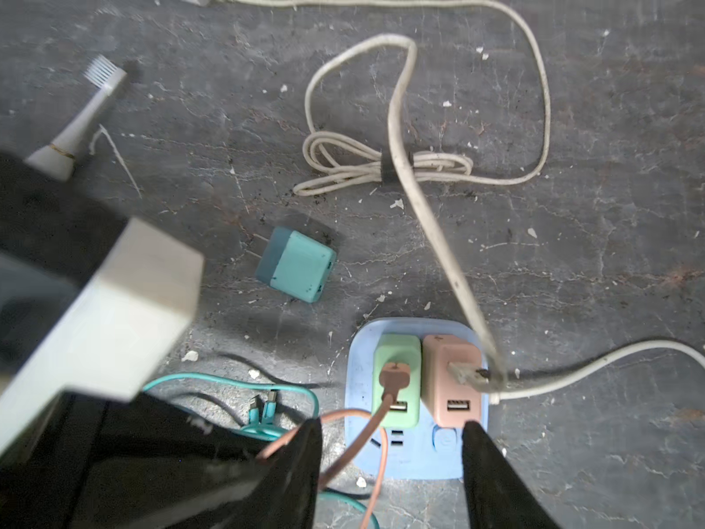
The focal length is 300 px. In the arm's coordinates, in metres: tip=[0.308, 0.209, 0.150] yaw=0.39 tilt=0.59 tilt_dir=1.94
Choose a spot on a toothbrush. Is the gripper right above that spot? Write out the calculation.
Toothbrush: pixel (54, 158)
Going straight down, the gripper lands at: (395, 357)
Offset right in the picture ≈ -0.270 m
Offset up in the picture ≈ 0.143 m
Picture right, in the arm's axes = (cos(yaw), sin(yaw)) = (cos(0.39), sin(0.39)) = (0.925, 0.380)
Picture up, in the arm's axes = (-sin(yaw), cos(yaw)) = (-0.380, 0.925)
Move = offset right × picture right + offset up × picture up = -0.270 × (0.925, 0.380) + 0.143 × (-0.380, 0.925) = (-0.304, 0.030) m
New position = tip + move = (0.308, 0.209) + (-0.304, 0.030) = (0.004, 0.239) m
Distance to move = √((-0.304)² + 0.030²) = 0.305 m
Lined up (within 0.02 m)? 0.305 ≥ 0.02, so no
